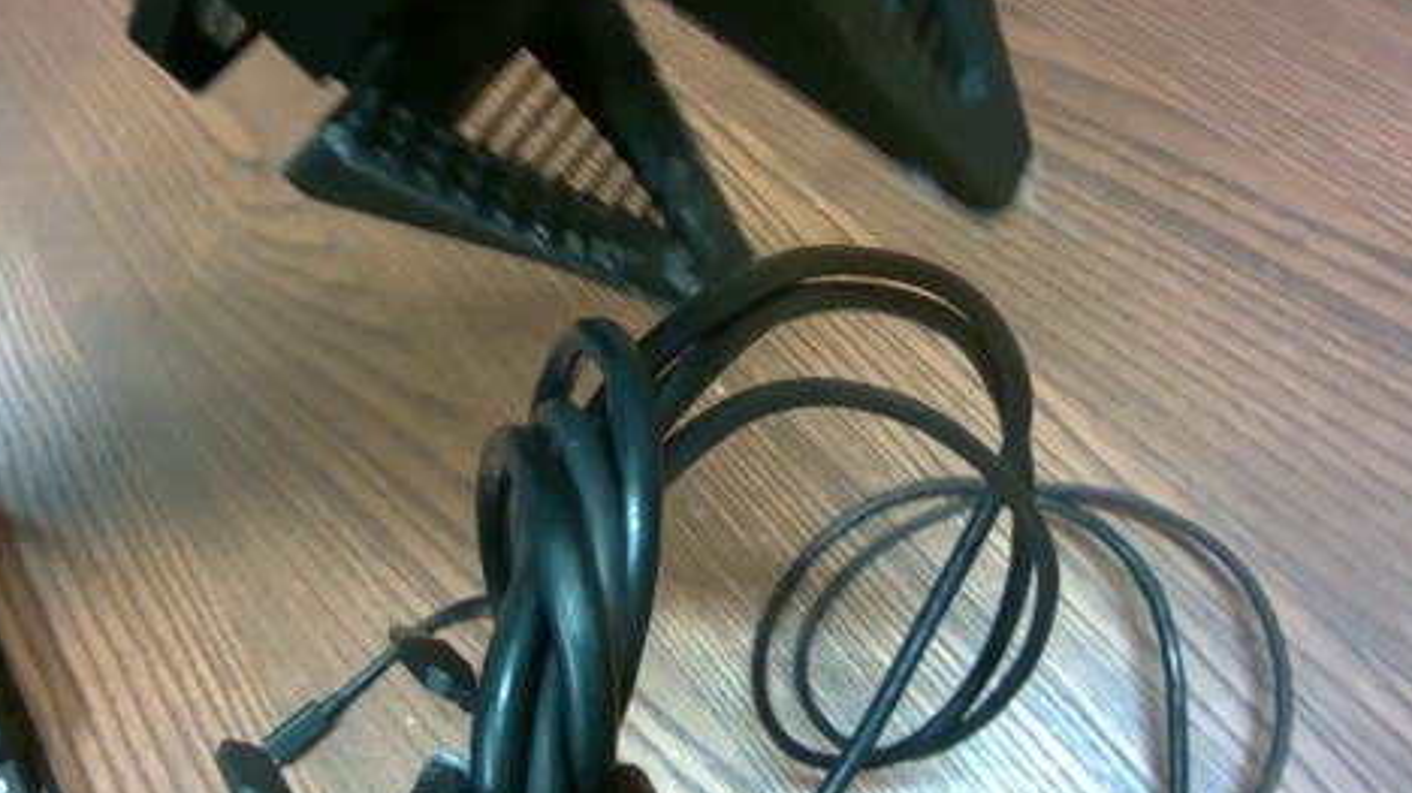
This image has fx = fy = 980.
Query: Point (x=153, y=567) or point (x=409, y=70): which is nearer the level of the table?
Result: point (x=153, y=567)
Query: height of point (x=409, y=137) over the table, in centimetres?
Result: 21.9
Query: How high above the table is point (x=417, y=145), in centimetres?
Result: 21.8
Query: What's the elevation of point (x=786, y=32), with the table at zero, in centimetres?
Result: 24.8
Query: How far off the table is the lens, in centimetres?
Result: 32.8
